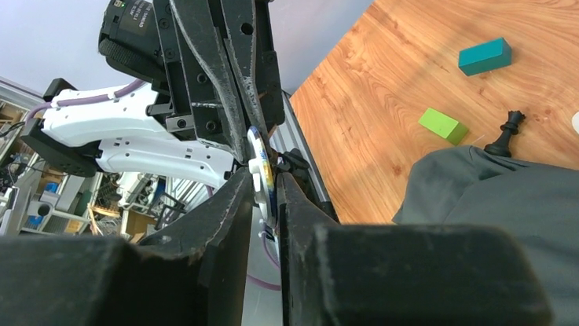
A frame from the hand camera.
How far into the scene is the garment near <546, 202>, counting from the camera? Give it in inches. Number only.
11.1
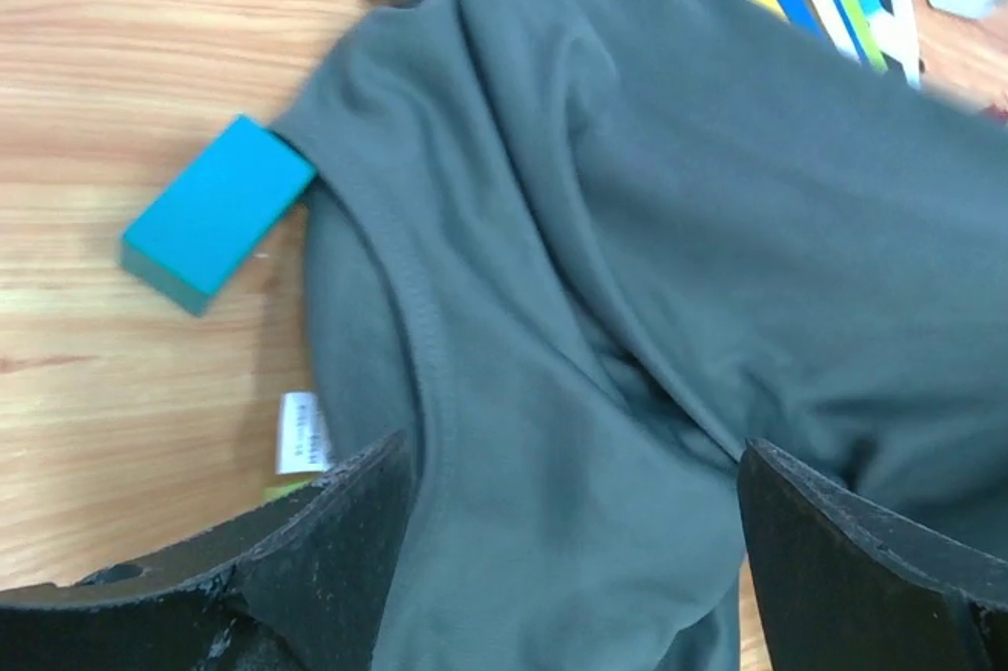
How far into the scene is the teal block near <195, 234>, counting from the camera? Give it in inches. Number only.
6.9
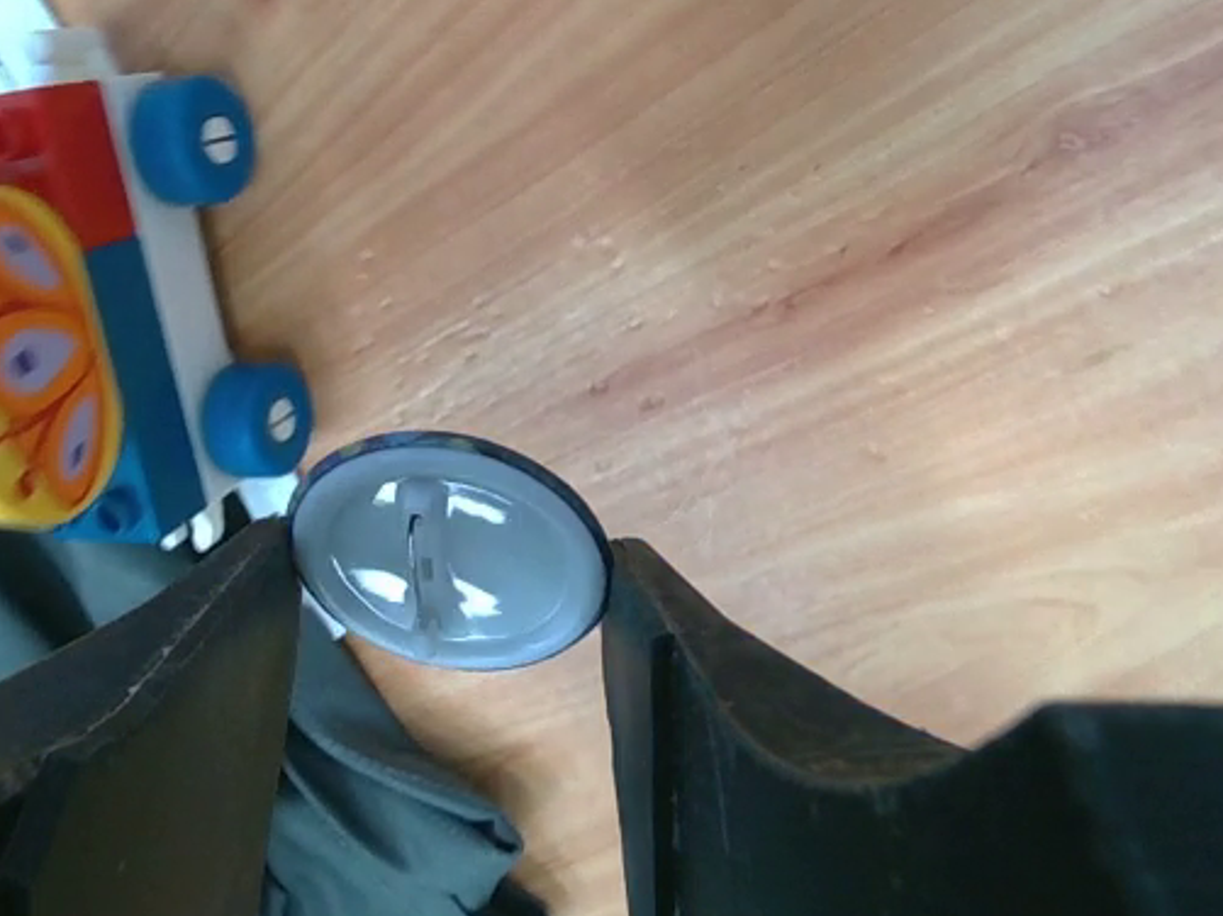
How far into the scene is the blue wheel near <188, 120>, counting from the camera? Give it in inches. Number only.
8.4
